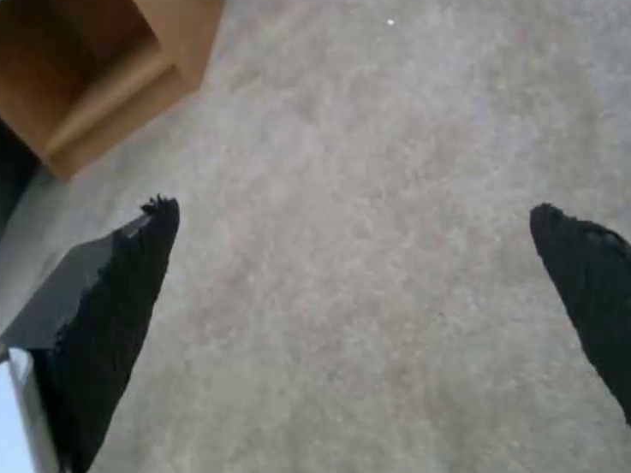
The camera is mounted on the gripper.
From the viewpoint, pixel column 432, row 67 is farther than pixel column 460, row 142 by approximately 75 millimeters.
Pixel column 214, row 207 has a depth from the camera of 564 millimeters.
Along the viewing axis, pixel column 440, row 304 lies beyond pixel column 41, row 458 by 260 millimeters.
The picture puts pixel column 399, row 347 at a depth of 325 millimeters.
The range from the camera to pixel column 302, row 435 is 332 millimeters.
